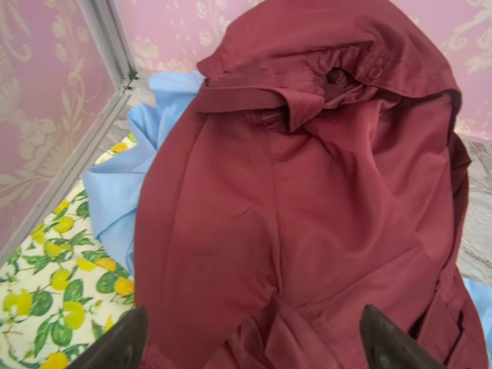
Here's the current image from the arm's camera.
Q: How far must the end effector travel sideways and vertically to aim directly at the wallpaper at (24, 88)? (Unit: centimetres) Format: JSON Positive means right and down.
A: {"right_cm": -28.7, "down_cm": -6.6}
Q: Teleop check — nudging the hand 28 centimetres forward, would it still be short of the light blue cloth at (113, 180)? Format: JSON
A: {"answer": false}
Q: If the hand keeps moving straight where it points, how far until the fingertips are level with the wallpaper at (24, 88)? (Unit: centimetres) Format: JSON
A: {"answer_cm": 25.1}
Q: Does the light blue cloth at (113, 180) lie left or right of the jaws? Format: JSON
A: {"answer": "left"}
